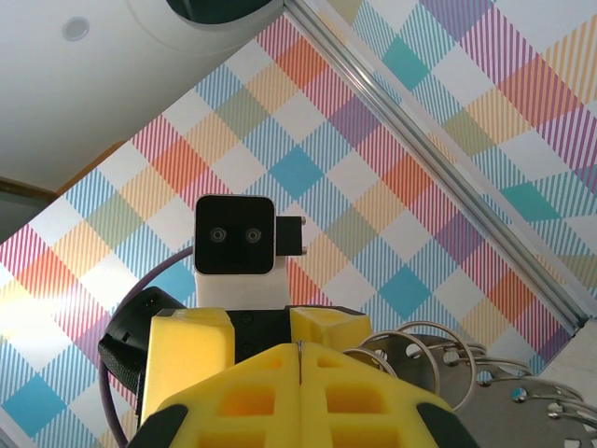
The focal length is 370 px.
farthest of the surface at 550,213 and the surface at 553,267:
surface at 553,267
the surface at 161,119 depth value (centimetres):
77.2
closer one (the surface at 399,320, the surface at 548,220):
surface at 548,220
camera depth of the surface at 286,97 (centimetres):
80.1
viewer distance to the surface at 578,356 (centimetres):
71.0
